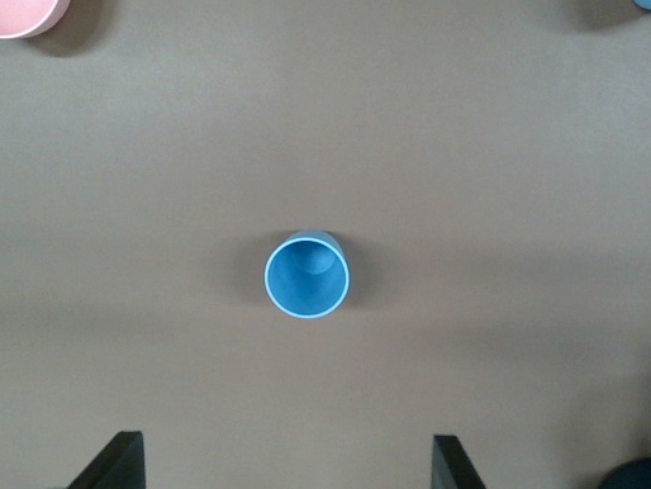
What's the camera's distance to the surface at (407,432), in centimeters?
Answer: 60.3 centimeters
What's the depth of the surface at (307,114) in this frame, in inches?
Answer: 20.7 inches
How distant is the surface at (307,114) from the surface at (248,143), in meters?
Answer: 0.070 meters
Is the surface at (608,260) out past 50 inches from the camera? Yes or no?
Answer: No
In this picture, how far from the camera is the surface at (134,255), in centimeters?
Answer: 56.8 centimeters
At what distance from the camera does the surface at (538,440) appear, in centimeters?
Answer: 59.7 centimeters
